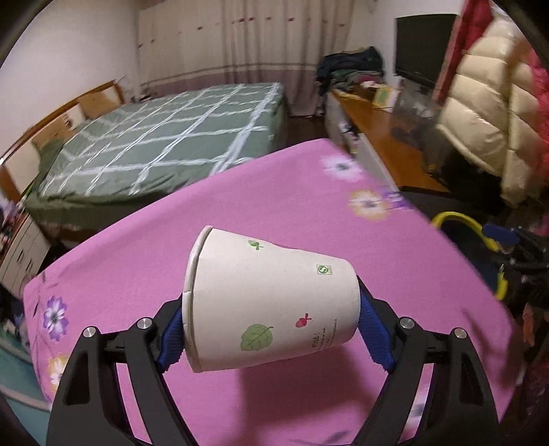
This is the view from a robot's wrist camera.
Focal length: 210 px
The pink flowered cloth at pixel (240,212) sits 26.4cm from the camera.
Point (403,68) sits 103.7cm from the camera.
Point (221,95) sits 146.6cm from the camera.
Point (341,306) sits 9.2cm from the camera.
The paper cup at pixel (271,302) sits 8.8cm from the camera.
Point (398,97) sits 119.5cm from the camera.
